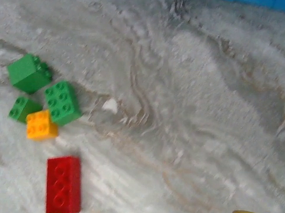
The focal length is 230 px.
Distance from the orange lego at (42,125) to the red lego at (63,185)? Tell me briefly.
0.078 m
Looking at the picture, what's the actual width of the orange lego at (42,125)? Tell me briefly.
The orange lego at (42,125): about 0.032 m.
